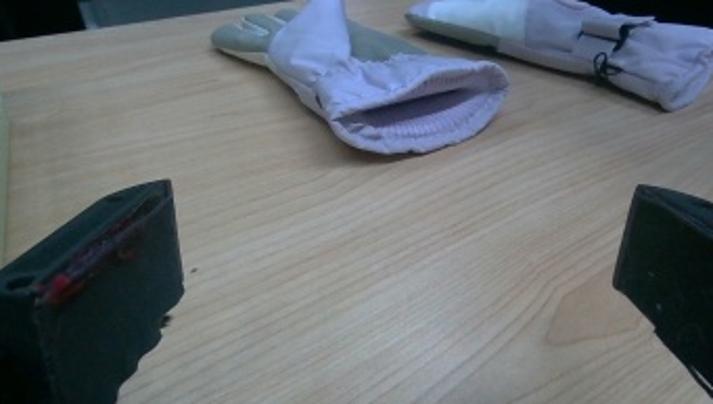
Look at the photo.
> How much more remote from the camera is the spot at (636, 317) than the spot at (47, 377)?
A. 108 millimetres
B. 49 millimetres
A.
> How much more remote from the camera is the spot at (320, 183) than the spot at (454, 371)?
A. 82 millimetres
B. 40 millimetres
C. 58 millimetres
A.
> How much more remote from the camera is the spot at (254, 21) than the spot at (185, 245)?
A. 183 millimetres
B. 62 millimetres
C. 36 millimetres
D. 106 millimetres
A.
